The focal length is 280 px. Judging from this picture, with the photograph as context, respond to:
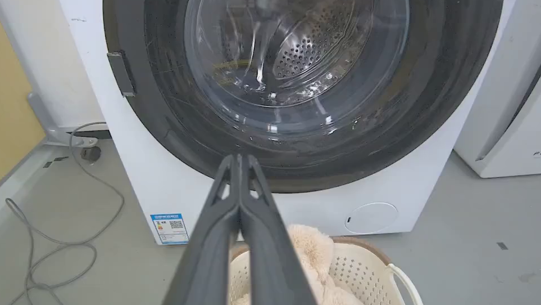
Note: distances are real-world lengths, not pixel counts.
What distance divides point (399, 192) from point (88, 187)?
910 millimetres

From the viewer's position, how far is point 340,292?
480 millimetres

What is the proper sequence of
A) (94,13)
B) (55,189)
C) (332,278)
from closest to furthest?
(94,13) → (332,278) → (55,189)

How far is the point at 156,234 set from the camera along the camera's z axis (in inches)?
24.63

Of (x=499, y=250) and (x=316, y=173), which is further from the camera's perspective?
(x=499, y=250)

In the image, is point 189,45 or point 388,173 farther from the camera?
point 388,173

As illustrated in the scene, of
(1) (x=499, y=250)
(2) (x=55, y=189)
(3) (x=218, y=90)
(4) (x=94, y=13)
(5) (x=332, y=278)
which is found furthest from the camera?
(2) (x=55, y=189)

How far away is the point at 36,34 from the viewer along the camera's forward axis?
0.793 meters

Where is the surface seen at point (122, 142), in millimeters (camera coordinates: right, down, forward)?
(-261, -17, 459)

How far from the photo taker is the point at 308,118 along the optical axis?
0.486 meters

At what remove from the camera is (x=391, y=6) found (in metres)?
0.380

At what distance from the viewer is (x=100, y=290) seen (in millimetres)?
592

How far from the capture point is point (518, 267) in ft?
2.101

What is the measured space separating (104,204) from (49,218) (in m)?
0.165

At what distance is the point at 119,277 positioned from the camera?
0.617m

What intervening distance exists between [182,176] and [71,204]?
0.545m

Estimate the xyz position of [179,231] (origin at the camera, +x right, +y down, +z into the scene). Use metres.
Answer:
(-0.211, 0.181, 0.617)

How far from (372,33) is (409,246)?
0.519 m

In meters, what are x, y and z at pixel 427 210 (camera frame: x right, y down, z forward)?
(0.420, 0.155, 0.773)

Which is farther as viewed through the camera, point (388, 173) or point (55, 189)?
point (55, 189)

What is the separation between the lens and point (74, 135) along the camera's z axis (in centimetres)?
100.8

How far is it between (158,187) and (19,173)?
0.723 metres

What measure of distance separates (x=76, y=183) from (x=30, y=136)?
0.789ft
